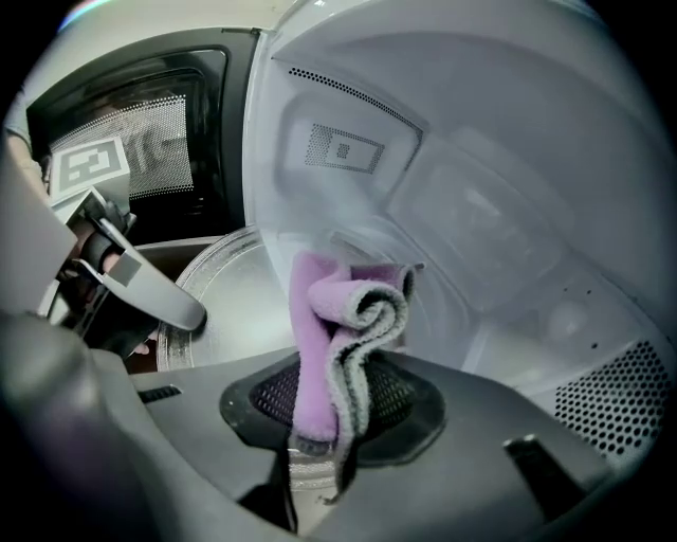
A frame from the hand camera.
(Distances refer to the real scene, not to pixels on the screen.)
The direct distance between the spot at x=402, y=137 and the spot at x=463, y=141 works out to 96 millimetres.
The direct distance between the spot at x=304, y=185 and the spot at x=423, y=272 works out to 228 millimetres.
The direct distance between the spot at x=460, y=339 and the spot at x=300, y=232 works out to 263 millimetres.
Measured from the camera, the spot at x=463, y=141 is 151 millimetres away.
Measured from the camera, the spot at x=423, y=272 is 245 millimetres away.
The camera is separated from the spot at x=460, y=339 by 181 millimetres.
Judging by eye, the spot at x=304, y=185 is 211 millimetres from the camera.
The range from the camera to the spot at x=402, y=137 is 205 millimetres.
